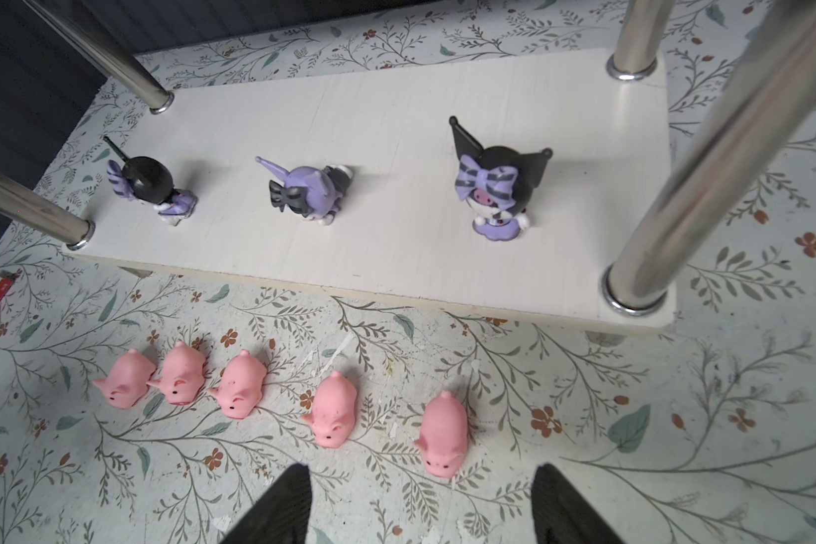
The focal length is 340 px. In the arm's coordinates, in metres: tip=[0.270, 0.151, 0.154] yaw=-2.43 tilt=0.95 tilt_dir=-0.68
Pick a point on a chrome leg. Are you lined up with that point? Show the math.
Chrome leg: pixel (812, 36)
Going straight down, the gripper lands at: (473, 473)
Error right in the image ~ 0.096 m
Error up in the image ~ 0.076 m
Image right, in the arm's axes = (cos(yaw), sin(yaw)) = (cos(-2.43), sin(-2.43)) = (-0.757, -0.653)
Image up, in the arm's axes = (-sin(yaw), cos(yaw)) = (0.653, -0.757)
Move = error right * image right + error up * image up = 0.096 * (-0.757, -0.653) + 0.076 * (0.653, -0.757) = (-0.023, -0.120) m
Goal = tip + move = (0.270, 0.151) + (-0.023, -0.120) = (0.247, 0.031) m
Distance to move = sqrt((-0.023)**2 + (-0.120)**2) = 0.122 m
Lined up (within 0.02 m)? 0.122 >= 0.02, so no
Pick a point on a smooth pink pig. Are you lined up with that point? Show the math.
Smooth pink pig: pixel (238, 394)
Going straight down, the gripper lands at: (473, 473)
Error right in the image ~ -0.171 m
Error up in the image ~ 0.051 m
Image right, in the arm's axes = (cos(yaw), sin(yaw)) = (cos(-2.43), sin(-2.43)) = (-0.757, -0.653)
Image up, in the arm's axes = (-sin(yaw), cos(yaw)) = (0.653, -0.757)
Move = error right * image right + error up * image up = -0.171 * (-0.757, -0.653) + 0.051 * (0.653, -0.757) = (0.163, 0.073) m
Goal = tip + move = (0.270, 0.151) + (0.163, 0.073) = (0.433, 0.224) m
Distance to move = sqrt(0.163**2 + 0.073**2) = 0.179 m
Lined up (within 0.02 m)? 0.179 >= 0.02, so no
